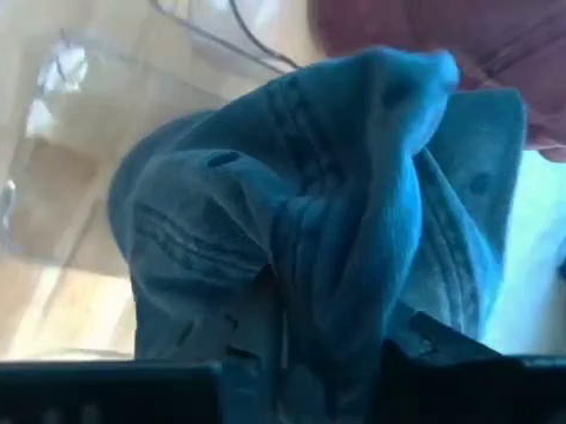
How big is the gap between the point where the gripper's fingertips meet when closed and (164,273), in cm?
5.2

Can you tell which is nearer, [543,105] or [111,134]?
[543,105]

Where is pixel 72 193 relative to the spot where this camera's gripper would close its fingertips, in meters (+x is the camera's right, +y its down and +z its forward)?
(-0.145, -0.031, 0.136)

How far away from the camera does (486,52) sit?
0.199 meters

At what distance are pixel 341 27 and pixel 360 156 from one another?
0.221 metres

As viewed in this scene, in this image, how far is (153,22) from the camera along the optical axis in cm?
24.6

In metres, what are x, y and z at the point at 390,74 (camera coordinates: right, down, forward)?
(0.027, -0.034, 0.096)

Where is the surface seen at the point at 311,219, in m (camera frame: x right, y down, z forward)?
(0.006, 0.002, 0.086)

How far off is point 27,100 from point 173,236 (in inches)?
6.64

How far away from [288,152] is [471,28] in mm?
155

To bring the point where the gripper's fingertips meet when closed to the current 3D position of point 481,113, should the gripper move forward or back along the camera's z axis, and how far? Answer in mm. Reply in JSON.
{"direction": "forward", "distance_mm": 46}

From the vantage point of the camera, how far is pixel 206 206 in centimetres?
11.5

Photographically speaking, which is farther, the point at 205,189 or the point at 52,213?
the point at 52,213

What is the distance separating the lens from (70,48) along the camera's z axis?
0.227 meters

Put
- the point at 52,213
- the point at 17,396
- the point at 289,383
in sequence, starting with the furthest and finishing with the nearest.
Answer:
1. the point at 52,213
2. the point at 289,383
3. the point at 17,396

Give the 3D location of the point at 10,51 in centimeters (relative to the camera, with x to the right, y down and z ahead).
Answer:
(-15.6, -9.2, 21.3)

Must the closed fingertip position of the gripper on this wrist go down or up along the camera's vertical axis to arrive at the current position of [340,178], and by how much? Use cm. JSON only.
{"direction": "up", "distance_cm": 2.7}

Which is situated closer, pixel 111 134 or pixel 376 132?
pixel 376 132

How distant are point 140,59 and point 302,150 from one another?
0.189m

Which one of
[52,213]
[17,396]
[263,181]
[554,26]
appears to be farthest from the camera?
[52,213]

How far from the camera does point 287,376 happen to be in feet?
0.261

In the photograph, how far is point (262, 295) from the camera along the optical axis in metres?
0.082

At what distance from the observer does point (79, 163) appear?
0.798ft

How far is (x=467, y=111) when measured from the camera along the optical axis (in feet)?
0.506

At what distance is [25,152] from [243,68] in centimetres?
15.5

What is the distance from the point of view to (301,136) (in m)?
0.109
